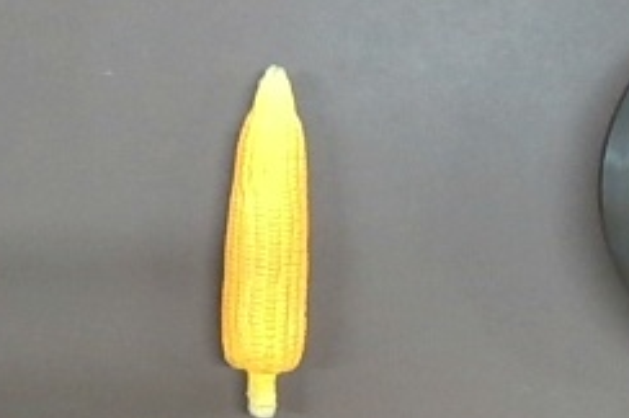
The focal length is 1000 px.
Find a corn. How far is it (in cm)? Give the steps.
Location: (264, 259)
Edges: (259, 416), (275, 68)
Size in the image = √((275 - 259)² + (416 - 68)²) = 348 px
Real size ≈ 20.7 cm
Depth = focal length × real size / size in the image = 1000 × 20.7 / 348 = 59.5 cm
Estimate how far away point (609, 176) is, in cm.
58.7
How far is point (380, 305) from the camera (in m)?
0.62
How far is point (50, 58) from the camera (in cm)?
60.1
